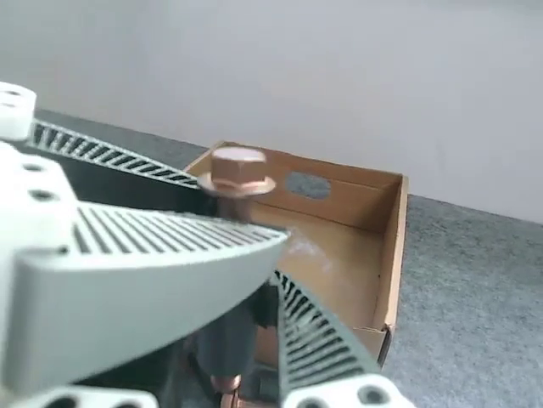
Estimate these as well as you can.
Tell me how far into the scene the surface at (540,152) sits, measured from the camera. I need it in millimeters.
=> 382 mm.
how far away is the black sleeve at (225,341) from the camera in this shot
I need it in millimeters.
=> 115 mm.
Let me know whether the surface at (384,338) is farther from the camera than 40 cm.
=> No.
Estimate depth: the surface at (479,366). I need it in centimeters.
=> 25.9 cm.
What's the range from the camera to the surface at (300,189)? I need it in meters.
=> 0.453 m.
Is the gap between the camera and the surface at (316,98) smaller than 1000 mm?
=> Yes.
